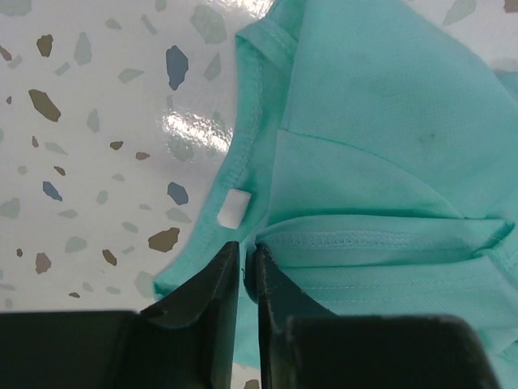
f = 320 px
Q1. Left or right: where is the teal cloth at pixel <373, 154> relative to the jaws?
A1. Right.

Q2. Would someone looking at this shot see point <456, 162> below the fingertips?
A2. No.

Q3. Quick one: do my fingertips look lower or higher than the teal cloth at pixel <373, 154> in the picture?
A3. Lower.

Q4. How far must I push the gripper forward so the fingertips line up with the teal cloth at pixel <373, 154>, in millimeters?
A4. Approximately 44 mm.

